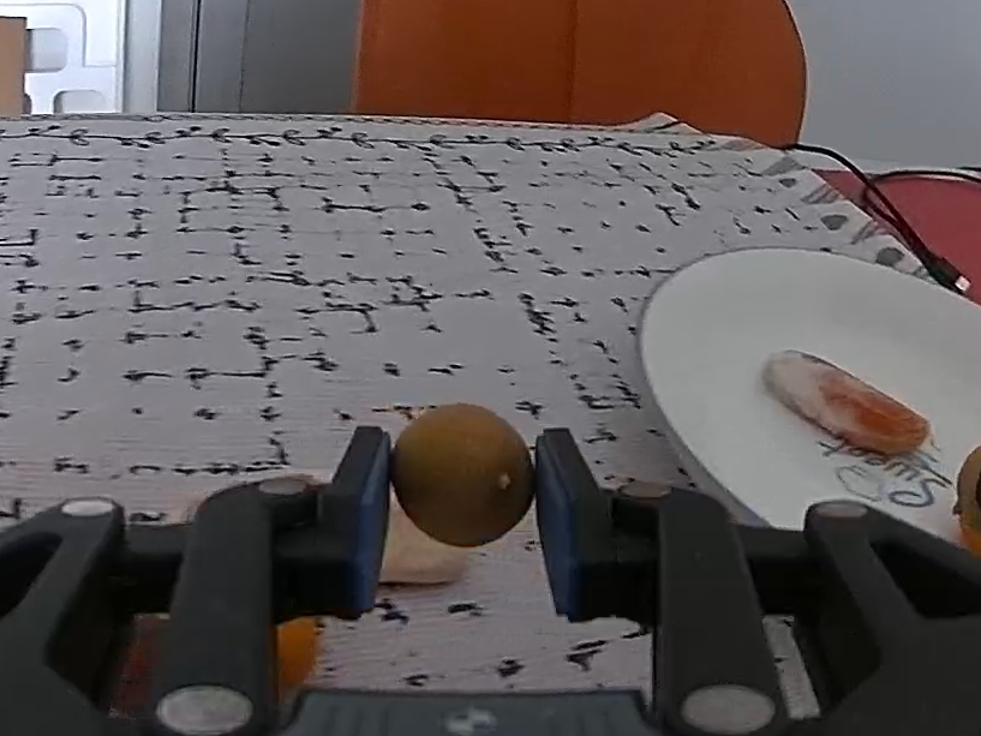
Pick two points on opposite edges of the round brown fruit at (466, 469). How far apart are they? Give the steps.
Actual size ≈ 2.2 cm
Opposite edges: (414, 522), (510, 426)
Size in the image = √((510 − 414)² + (522 − 426)²) = 136 px
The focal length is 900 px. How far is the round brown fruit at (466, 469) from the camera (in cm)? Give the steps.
Distance from the camera = focal length × actual size ÷ size in the image = 900 × 2.2 ÷ 136 = 14.6 cm
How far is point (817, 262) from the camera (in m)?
0.36
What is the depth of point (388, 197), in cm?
41.9
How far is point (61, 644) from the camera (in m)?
0.07
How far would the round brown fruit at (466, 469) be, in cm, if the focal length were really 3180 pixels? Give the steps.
Distance from the camera = focal length × actual size ÷ size in the image = 3180 × 2.2 ÷ 136 = 51.4 cm
